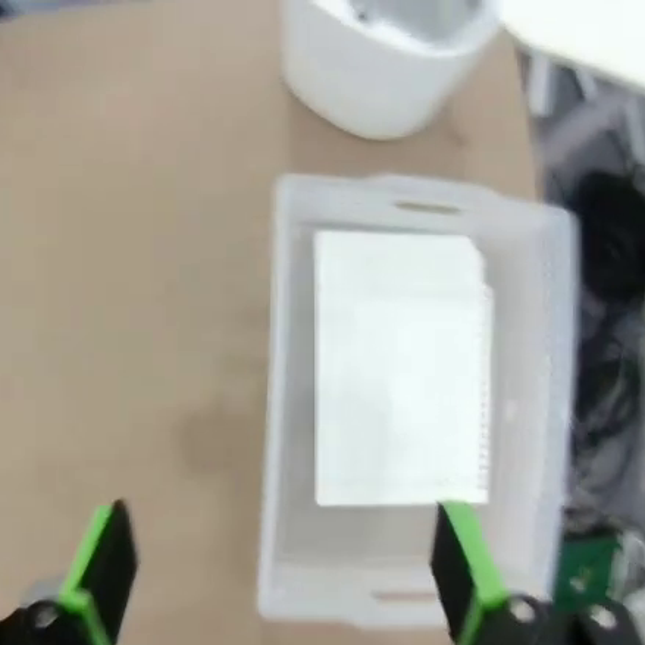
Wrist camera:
In real life, the paper at pixel (403,300) is about 8.3 inches long.
